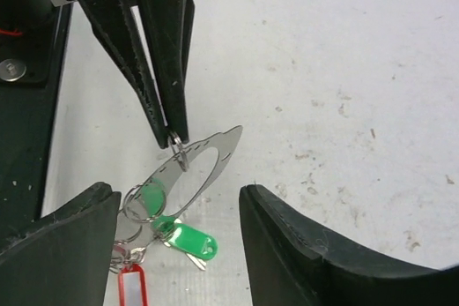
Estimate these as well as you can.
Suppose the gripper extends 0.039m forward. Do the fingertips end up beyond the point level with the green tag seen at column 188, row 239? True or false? False
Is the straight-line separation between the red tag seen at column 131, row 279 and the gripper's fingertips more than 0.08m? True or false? True
